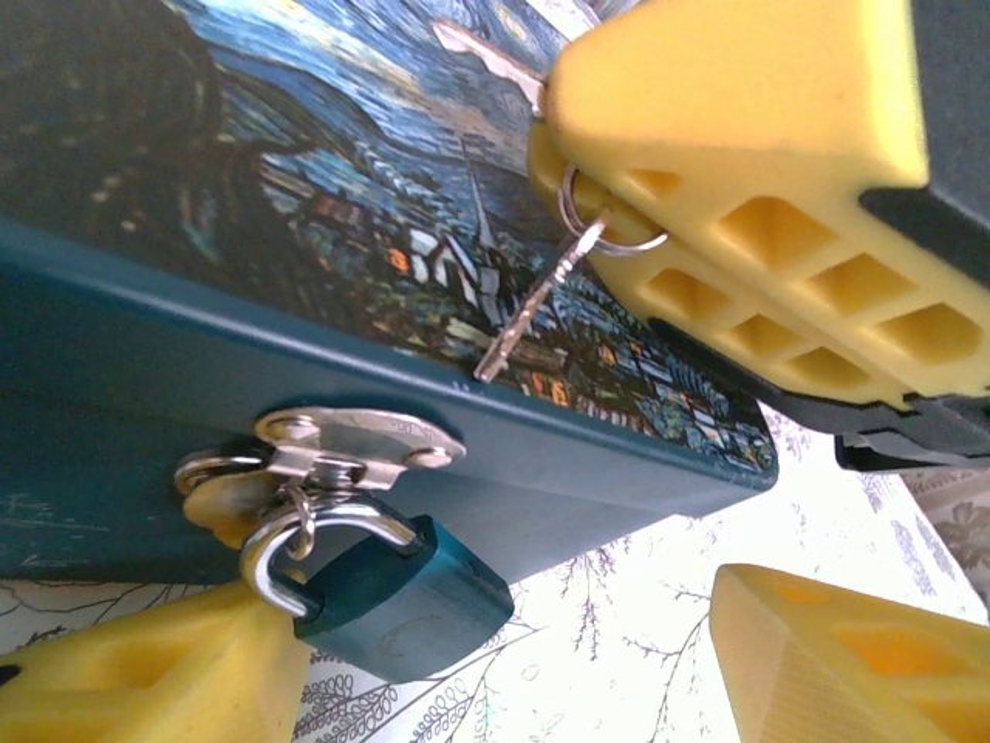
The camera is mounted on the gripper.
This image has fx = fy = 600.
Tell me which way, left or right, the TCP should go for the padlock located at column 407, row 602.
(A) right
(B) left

(B) left

